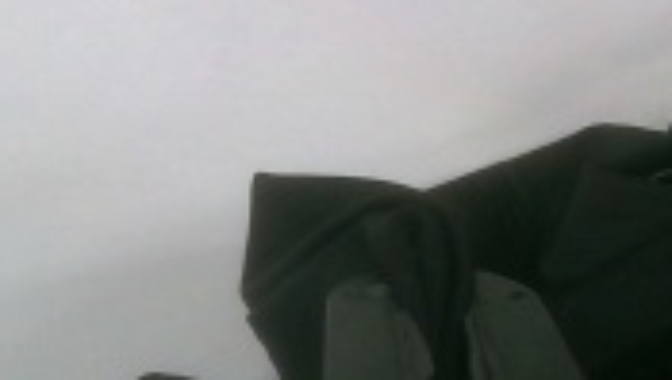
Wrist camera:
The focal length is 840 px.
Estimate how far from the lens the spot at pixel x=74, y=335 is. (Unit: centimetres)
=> Depth: 21.1 cm.
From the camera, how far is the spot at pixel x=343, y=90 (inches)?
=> 12.2 in.
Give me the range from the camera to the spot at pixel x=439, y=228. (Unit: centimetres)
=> Estimated at 12.1 cm.
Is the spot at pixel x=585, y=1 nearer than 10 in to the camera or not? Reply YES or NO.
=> NO
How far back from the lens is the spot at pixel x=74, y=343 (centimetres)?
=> It's about 20.9 cm away.
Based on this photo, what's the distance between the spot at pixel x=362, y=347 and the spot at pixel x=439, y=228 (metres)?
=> They're about 0.035 m apart.
